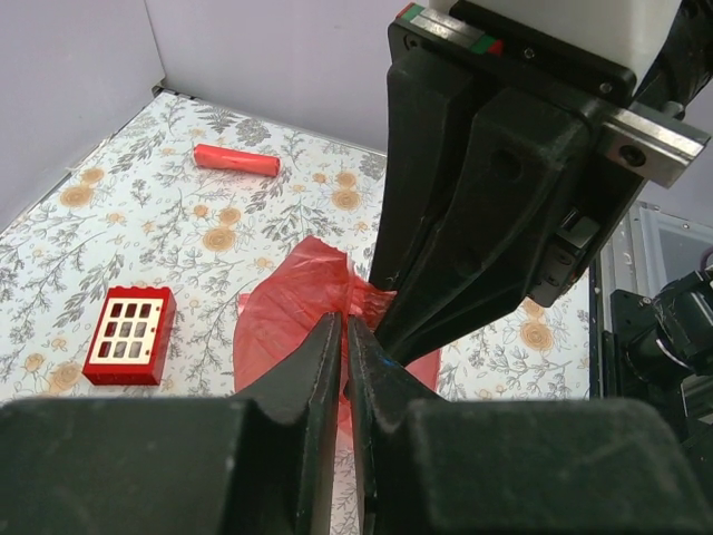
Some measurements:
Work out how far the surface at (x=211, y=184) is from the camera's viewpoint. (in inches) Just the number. 24
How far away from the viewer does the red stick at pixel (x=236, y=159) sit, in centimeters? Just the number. 61
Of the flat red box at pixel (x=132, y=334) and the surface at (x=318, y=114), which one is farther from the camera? surface at (x=318, y=114)
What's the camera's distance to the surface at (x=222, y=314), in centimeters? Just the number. 49
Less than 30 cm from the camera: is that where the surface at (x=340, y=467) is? no
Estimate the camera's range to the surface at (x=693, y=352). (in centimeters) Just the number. 40
